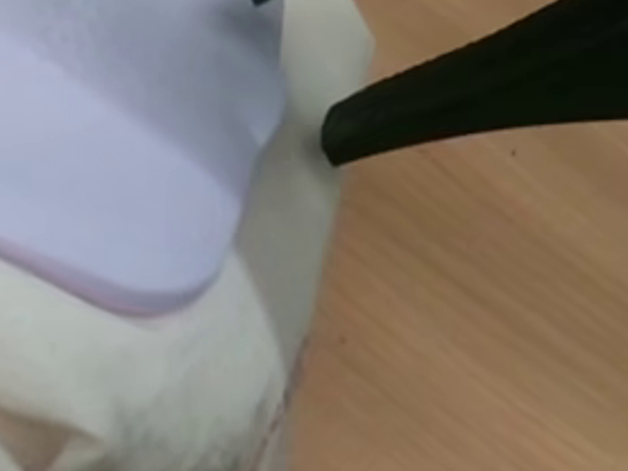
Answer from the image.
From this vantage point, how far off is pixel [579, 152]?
38.0 centimeters.
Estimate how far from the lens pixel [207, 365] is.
12.7 centimeters.
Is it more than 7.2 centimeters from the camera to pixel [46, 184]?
Yes.
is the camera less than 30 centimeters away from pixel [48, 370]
Yes.
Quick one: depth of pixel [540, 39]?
14.8 centimeters.
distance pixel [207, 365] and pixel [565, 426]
17.4 centimeters.
